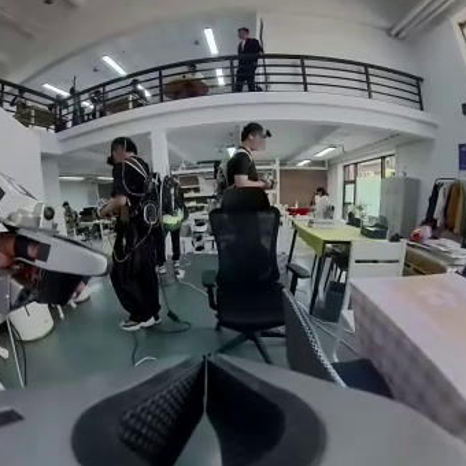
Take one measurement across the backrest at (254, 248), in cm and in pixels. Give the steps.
Actual size: about 42.1 cm
Endpoints: (218, 248), (276, 248)
Size in the image = 276 - 218 = 58 px
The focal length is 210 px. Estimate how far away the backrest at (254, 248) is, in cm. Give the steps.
Depth = focal length * actual size / size in the image = 210 * 42.1 / 58 = 152.4 cm
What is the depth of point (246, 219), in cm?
146.1
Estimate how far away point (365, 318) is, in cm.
64.1
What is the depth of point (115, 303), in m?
2.24
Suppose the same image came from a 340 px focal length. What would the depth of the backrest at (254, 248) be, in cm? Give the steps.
Depth = focal length * actual size / size in the image = 340 * 42.1 / 58 = 246.8 cm
